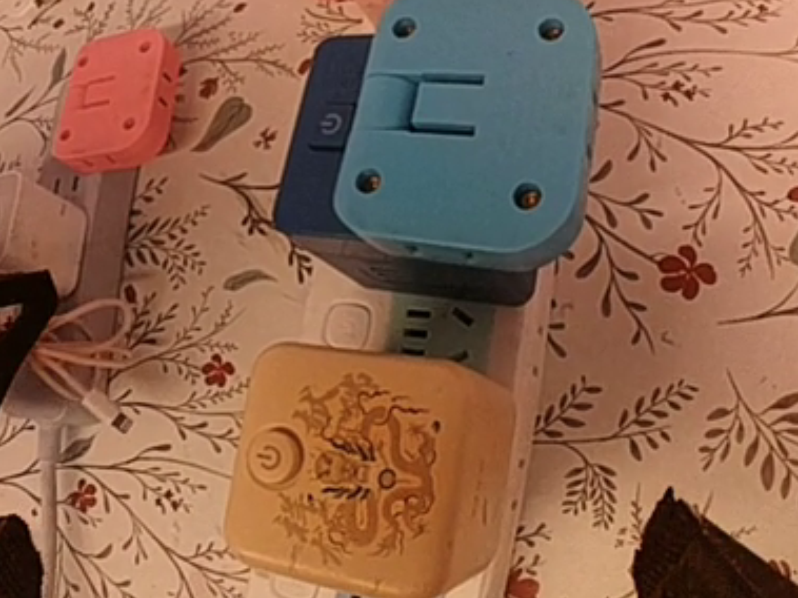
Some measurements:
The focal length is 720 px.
<question>Where does the plug seen at (468,150) sit, left or right, with respect to the gripper?</question>
<answer>right</answer>
<question>The plug seen at (468,150): still ahead of the fingertips after they advance 17 cm in the direction they face? Reply YES or NO.</question>
<answer>NO.</answer>
<question>The pink adapter seen at (118,112) sits on which side of the fingers, left or right?</question>
<answer>left</answer>
<question>How far into the scene is the pink adapter seen at (118,112), counting from the camera (centimeters)? Number only.</question>
<answer>30.1</answer>
